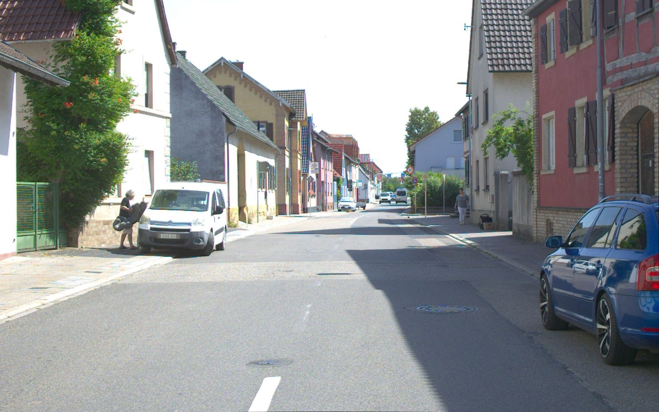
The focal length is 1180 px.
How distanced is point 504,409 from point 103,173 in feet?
75.8

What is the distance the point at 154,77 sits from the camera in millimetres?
35332

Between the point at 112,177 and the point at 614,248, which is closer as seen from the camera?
the point at 614,248

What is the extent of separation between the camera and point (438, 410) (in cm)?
800

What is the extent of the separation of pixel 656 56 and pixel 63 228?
14582mm

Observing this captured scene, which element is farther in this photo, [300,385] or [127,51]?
[127,51]

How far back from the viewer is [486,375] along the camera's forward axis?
376 inches

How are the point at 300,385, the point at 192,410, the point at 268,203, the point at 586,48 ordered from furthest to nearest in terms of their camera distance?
1. the point at 268,203
2. the point at 586,48
3. the point at 300,385
4. the point at 192,410

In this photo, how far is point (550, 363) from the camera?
10.1 meters

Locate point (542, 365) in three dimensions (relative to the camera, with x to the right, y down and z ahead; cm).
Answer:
(184, 139, 1006)

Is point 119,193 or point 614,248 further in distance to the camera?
point 119,193

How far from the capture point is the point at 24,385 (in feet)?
30.4

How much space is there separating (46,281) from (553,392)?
12.4 metres

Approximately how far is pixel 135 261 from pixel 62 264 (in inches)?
70.2

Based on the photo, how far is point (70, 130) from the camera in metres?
28.9

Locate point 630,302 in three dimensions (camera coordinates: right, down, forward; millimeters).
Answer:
(2463, 814, 9562)

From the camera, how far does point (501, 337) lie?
11867mm

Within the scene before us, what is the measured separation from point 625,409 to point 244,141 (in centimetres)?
4548

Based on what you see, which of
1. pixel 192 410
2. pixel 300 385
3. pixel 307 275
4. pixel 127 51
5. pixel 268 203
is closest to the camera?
pixel 192 410

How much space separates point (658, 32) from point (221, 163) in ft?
100

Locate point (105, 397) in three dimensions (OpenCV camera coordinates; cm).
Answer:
(-163, 142, 862)

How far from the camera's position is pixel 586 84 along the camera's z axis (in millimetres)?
27293

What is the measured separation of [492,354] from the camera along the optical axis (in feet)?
35.2
